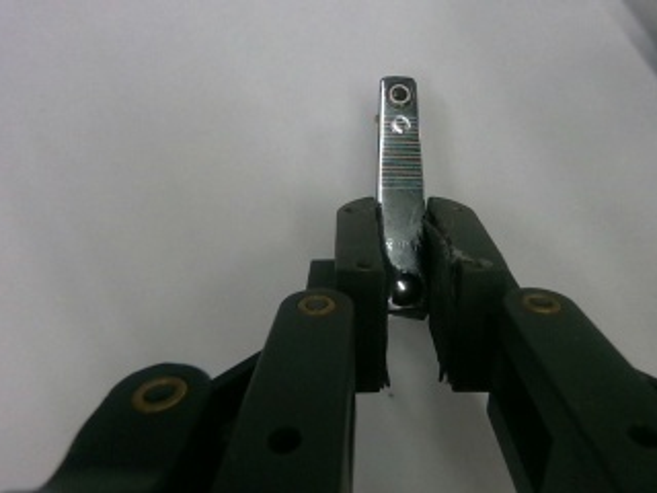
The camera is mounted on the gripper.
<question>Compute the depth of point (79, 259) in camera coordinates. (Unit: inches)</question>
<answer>4.9 inches</answer>
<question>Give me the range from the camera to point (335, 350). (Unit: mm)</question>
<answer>62 millimetres</answer>
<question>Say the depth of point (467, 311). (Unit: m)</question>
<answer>0.072 metres</answer>
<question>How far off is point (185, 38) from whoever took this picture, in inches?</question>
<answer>5.1 inches</answer>
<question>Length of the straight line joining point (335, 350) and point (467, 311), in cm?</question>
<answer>2.5 centimetres</answer>
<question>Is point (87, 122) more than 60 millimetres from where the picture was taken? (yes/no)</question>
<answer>Yes</answer>
